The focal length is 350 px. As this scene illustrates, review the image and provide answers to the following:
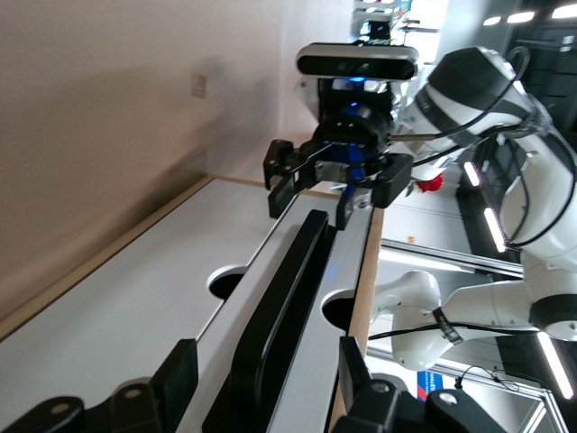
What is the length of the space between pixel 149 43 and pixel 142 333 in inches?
8.81

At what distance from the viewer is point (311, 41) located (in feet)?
2.55

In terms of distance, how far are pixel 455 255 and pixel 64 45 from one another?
1.56 metres

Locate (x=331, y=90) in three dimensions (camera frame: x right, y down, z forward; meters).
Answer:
(0.037, -0.119, 0.320)

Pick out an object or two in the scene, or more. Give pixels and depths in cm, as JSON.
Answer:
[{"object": "handle", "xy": [283, 290], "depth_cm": 20.0}]

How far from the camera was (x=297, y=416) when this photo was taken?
167 millimetres

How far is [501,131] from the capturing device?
466mm

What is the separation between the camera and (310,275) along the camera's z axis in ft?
0.83

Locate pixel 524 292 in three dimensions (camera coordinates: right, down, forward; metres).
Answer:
(0.449, 0.140, 0.667)

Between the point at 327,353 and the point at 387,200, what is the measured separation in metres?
0.17

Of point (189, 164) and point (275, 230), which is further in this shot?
point (189, 164)

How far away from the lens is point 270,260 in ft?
0.92

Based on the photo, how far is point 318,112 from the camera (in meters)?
0.34

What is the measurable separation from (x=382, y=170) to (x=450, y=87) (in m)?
0.22

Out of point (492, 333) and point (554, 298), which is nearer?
point (554, 298)

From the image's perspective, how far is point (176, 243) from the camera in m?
0.29

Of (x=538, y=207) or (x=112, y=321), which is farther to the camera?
(x=538, y=207)

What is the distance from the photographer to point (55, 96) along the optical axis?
21.0cm
